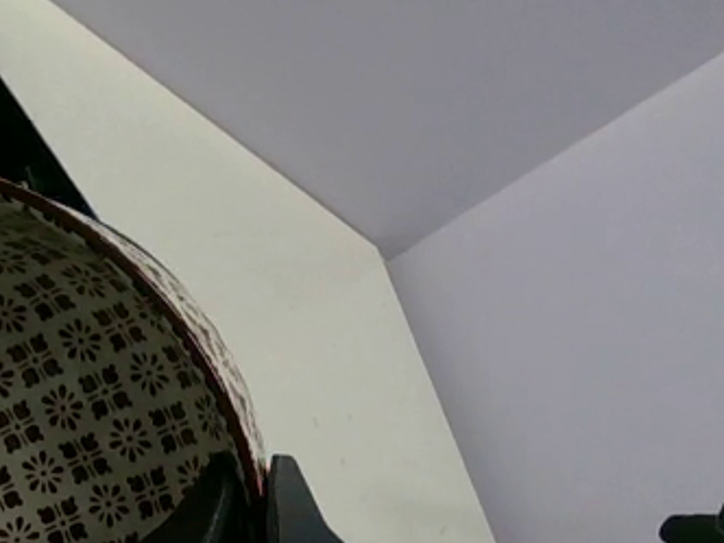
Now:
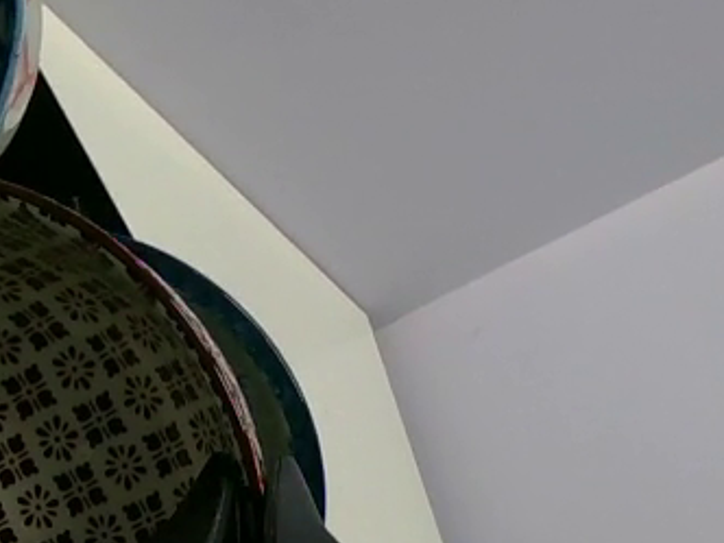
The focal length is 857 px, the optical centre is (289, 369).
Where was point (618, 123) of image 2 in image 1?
[607, 29]
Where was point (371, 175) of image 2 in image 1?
[362, 109]
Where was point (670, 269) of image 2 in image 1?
[674, 173]
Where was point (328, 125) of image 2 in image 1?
[311, 63]
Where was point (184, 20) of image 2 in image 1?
out of view
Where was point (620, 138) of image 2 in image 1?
[612, 45]
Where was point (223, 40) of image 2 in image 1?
out of view
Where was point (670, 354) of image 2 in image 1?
[678, 259]
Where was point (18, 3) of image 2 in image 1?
out of view
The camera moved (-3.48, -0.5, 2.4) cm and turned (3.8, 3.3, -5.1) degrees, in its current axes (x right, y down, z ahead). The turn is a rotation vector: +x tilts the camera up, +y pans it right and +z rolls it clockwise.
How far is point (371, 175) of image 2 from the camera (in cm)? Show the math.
In image 1: (362, 109)
Lens distortion: small
Corrected for the turn = (362, 109) rotated by (-3.8, -3.3, 5.1) degrees = (332, 176)
Shift in x = 332 - 371 = -39 px
Pixels from centre = 332 - 289 = 43 px
Depth = (focal length * move right - pixels from centre * move ahead) / shift = (857 * (-3.48) - 43 * 2.4) / (-39) = (-2982.36 - 103.2) / (-39) = -3085.56 / (-39) = 79.1 cm
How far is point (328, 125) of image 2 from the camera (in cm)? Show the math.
In image 1: (311, 63)
Lens distortion: small
Corrected for the turn = (311, 63) rotated by (-3.8, -3.3, 5.1) degrees = (286, 127)
Shift in x = 286 - 328 = -42 px
Pixels from centre = 286 - 289 = -3 px
Depth = (focal length * move right - pixels from centre * move ahead) / shift = (857 * (-3.48) - (-3) * 2.4) / (-42) = (-2982.36 - (-7.2)) / (-42) = -2975.16 / (-42) = 70.8 cm
